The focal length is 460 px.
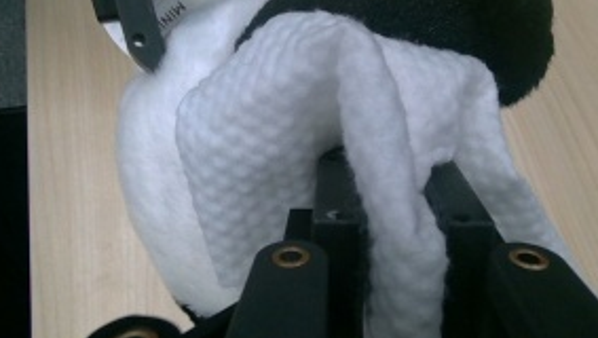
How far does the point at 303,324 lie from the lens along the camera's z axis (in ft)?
0.192

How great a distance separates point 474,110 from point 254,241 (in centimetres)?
5.5

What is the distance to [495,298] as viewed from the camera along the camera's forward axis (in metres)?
0.066

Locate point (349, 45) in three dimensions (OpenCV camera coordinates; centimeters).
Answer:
(0.9, -2.2, 8.2)

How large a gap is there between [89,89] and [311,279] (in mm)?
283

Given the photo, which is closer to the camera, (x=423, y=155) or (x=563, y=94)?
(x=423, y=155)

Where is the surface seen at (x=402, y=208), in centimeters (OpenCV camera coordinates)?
(1.8, 0.7, 7.7)

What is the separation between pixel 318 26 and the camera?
0.085 meters

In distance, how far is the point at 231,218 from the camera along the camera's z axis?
98 mm

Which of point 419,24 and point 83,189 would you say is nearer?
point 419,24

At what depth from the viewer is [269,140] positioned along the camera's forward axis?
0.090 metres

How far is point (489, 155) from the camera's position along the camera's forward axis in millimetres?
94

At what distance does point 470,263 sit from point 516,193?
3.0 cm

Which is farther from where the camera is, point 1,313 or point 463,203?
point 1,313

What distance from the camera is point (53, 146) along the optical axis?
0.945 feet

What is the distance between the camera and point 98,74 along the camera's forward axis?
12.16 inches

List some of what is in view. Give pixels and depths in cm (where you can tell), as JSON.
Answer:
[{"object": "toy", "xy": [151, 172]}, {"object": "waffle cloth", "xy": [311, 108], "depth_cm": 8.7}]
